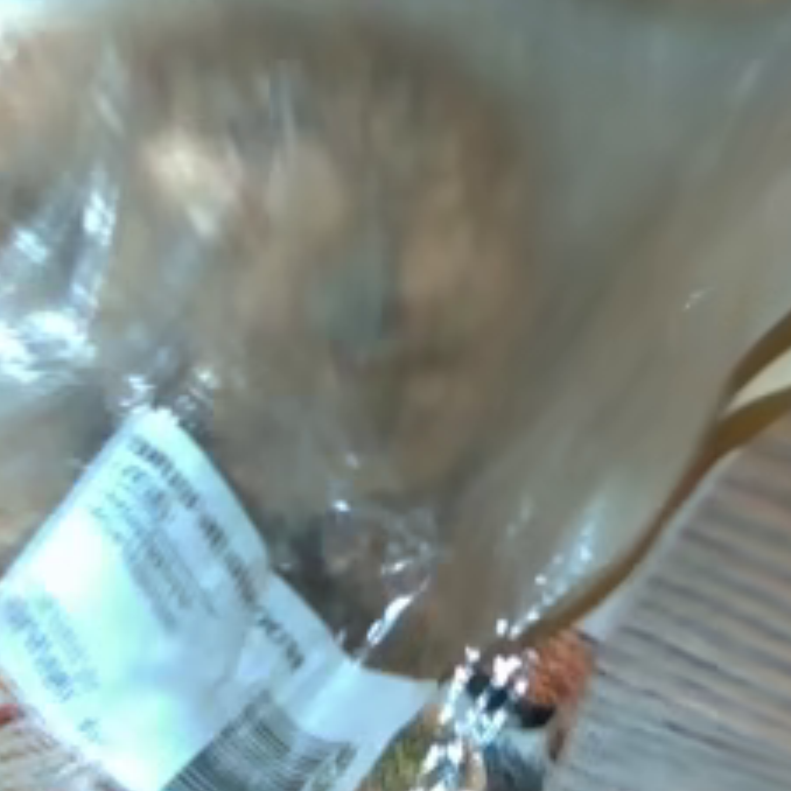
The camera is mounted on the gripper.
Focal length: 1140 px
distance camera the white barcode sticker at pixel (155, 642)
Measure in cm. Roughly is fine. Spell it out.
Answer: Thirteen centimetres.
Could a parallel gripper set to 7 centimetres close around the white barcode sticker at pixel (155, 642)?
Answer: Yes.
